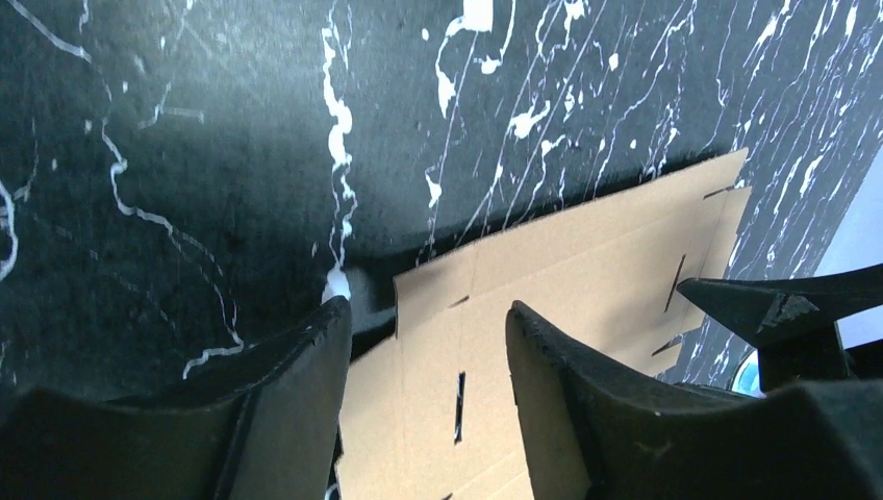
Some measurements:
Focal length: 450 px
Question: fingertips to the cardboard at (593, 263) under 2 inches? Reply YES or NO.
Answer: NO.

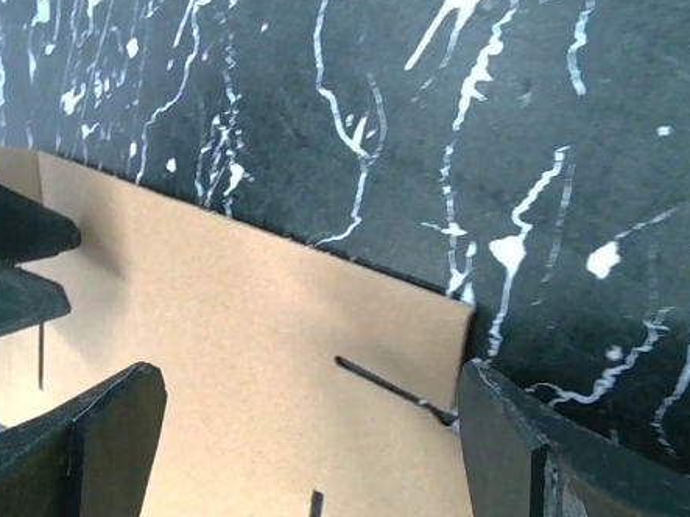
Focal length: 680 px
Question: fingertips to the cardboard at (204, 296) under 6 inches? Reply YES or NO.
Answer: YES.

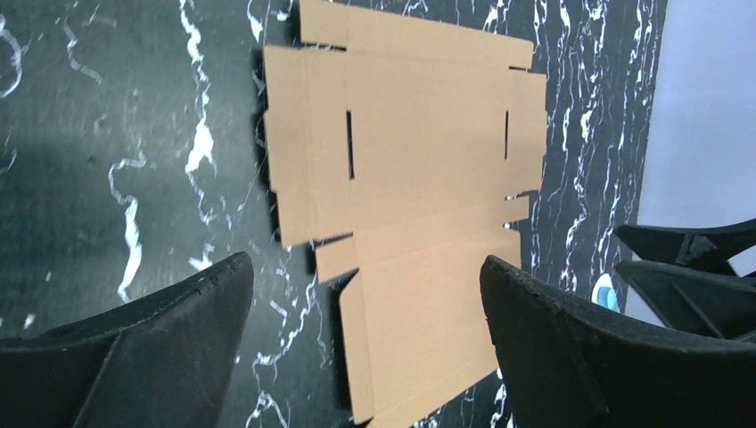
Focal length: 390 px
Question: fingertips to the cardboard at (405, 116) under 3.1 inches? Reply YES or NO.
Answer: NO.

